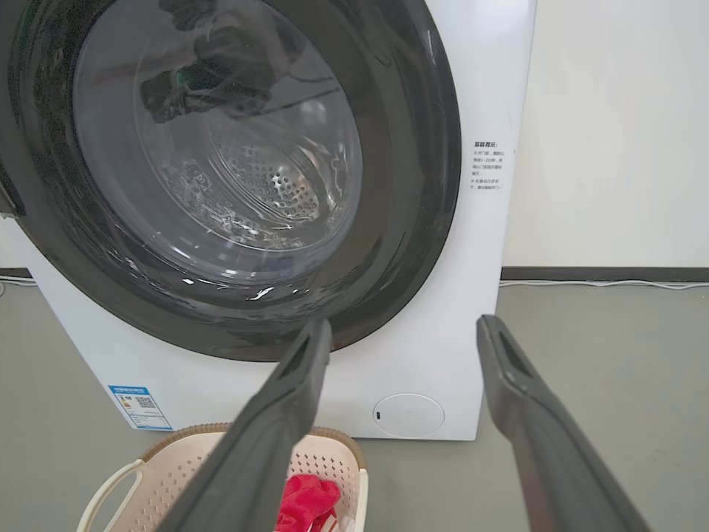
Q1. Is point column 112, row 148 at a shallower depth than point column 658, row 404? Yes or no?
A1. Yes

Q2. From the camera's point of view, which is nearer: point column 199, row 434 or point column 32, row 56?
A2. point column 32, row 56

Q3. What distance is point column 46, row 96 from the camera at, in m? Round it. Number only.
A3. 0.38

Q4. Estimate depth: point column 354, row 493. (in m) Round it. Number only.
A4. 0.43

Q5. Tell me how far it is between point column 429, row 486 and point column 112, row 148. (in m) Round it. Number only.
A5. 0.61

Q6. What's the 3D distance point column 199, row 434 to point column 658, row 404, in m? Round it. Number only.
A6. 0.75

